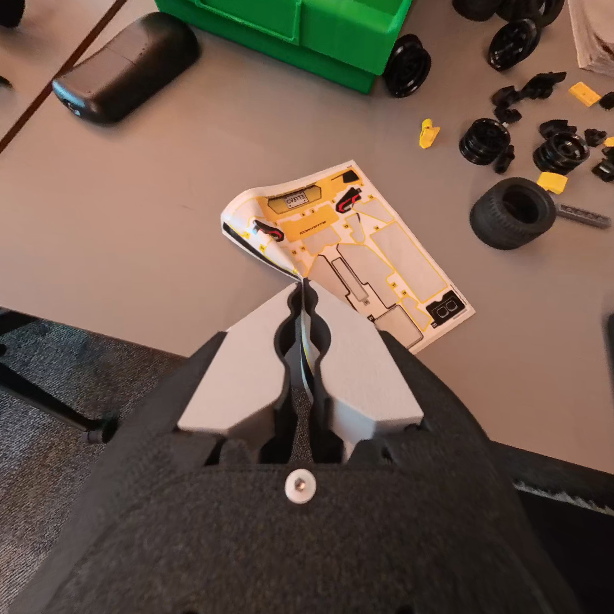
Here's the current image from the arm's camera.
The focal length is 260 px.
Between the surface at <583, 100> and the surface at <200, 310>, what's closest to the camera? surface at <200, 310>
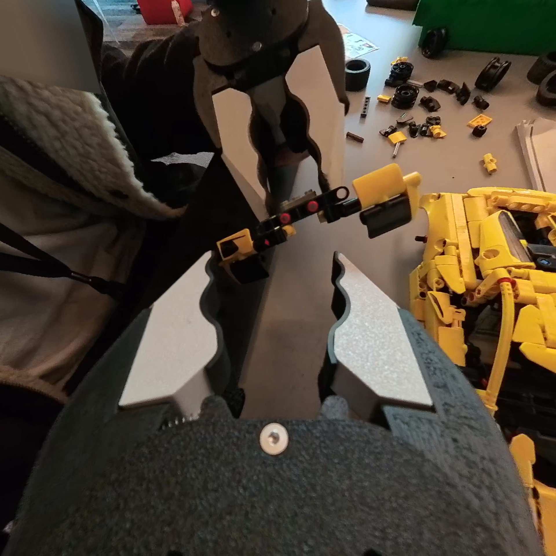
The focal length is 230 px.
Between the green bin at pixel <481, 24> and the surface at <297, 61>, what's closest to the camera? surface at <297, 61>
